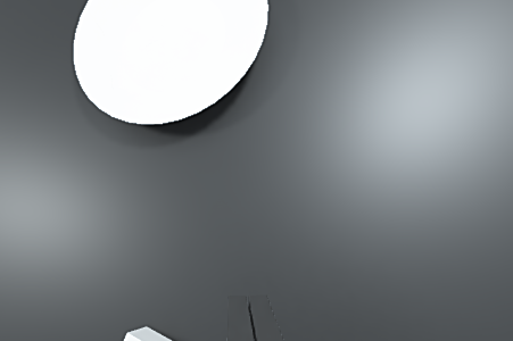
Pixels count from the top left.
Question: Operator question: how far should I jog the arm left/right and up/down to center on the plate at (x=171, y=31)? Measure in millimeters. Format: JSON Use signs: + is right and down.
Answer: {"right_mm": -55, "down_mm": -157}

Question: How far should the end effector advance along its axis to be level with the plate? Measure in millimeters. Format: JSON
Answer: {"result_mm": 255}

